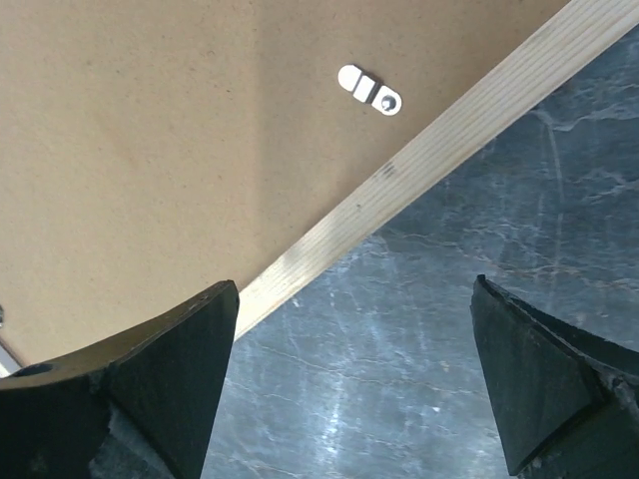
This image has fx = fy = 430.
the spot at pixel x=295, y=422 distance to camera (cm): 23
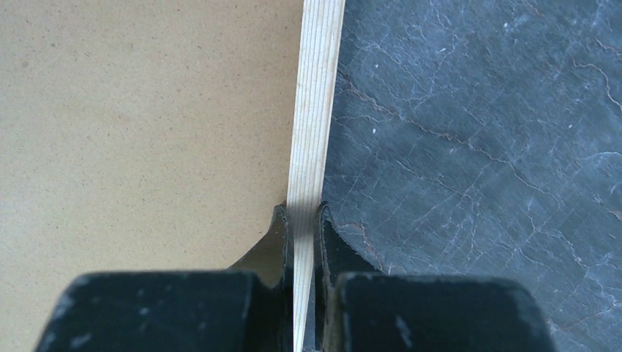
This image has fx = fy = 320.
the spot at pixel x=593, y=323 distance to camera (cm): 19
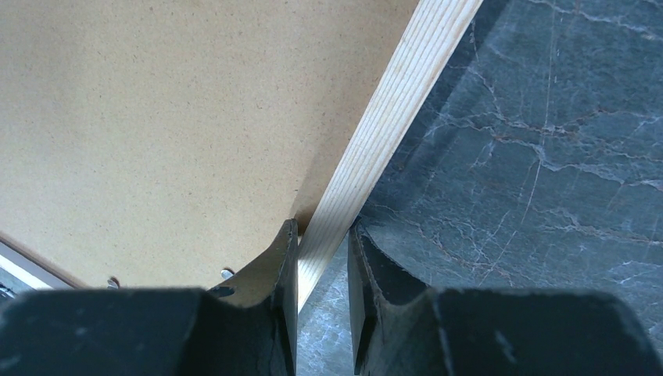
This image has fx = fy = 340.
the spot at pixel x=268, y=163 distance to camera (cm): 15
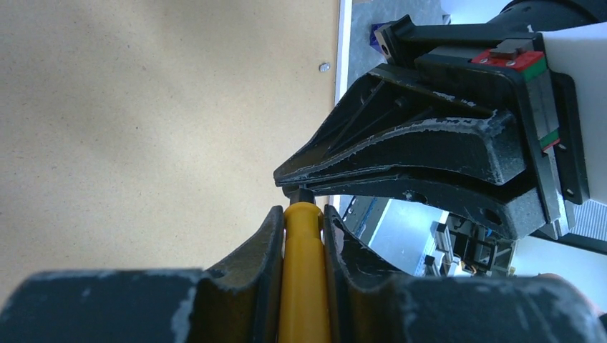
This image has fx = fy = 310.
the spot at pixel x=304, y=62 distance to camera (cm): 34
